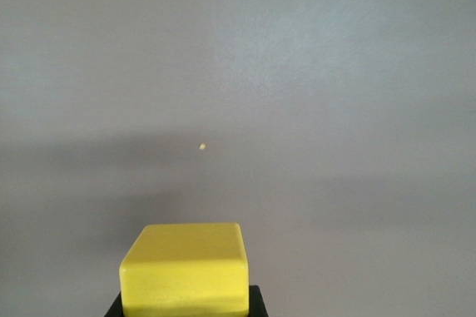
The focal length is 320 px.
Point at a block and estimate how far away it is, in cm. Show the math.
Location: (185, 271)
Endpoints: (122, 300), (248, 297)
Size in pixels = √((248 - 122)² + (300 - 297)²) = 126 px
Physical size ≈ 5.0 cm
Depth = focal length · physical size / size in pixels = 320 · 5.0 / 126 = 12.7 cm
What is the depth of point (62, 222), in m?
0.328
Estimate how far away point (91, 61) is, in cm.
28.7
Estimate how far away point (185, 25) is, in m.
0.276
